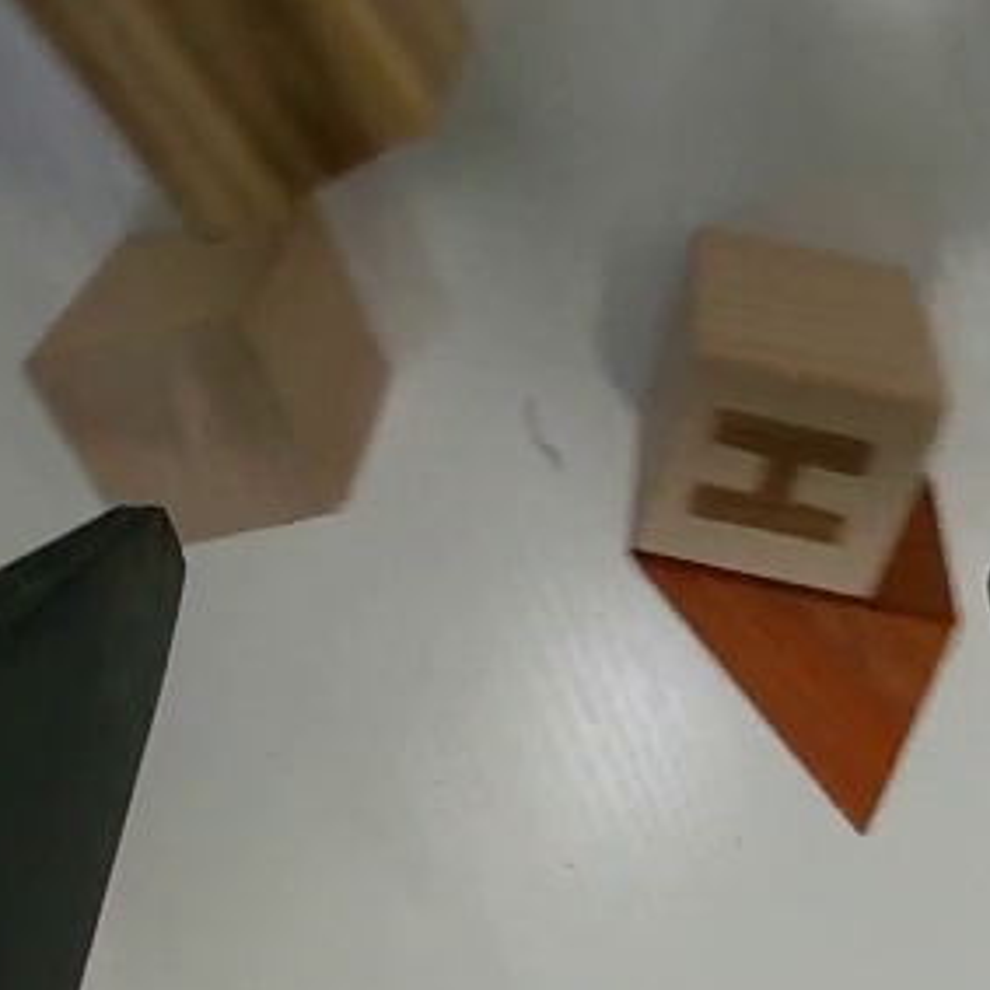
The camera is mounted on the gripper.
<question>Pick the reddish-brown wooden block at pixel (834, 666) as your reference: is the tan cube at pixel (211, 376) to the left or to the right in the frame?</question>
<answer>left</answer>
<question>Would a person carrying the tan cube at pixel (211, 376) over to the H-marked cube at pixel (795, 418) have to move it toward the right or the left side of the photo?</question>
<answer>right</answer>
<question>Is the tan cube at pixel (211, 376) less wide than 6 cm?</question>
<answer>Yes</answer>
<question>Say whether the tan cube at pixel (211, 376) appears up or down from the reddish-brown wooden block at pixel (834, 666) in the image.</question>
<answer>up</answer>
